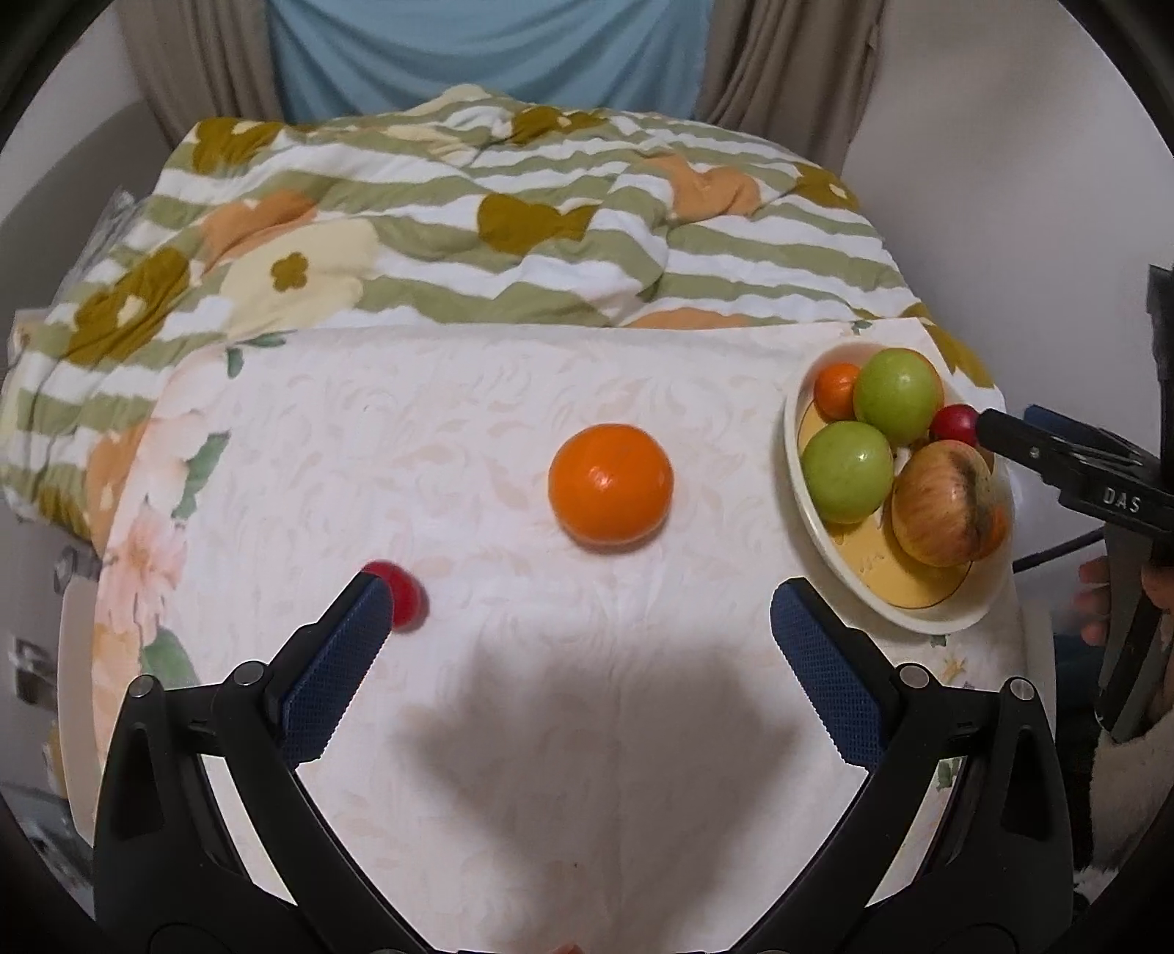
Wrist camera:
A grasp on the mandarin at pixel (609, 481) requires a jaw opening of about 6cm.
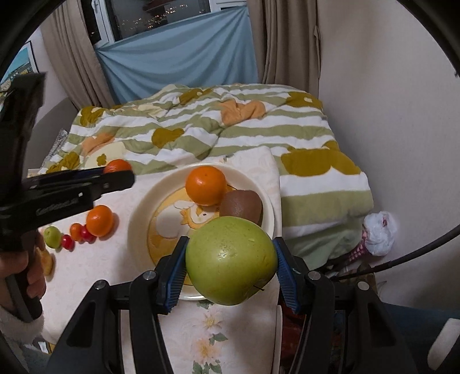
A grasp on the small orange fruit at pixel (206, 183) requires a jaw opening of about 6cm.
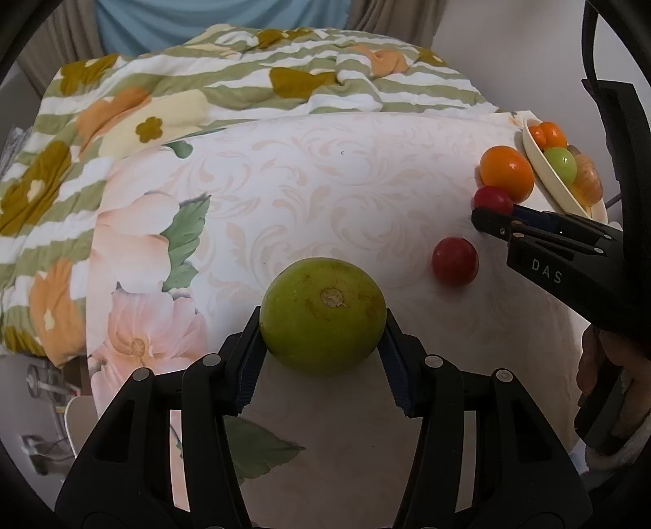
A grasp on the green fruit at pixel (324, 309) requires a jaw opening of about 5cm.
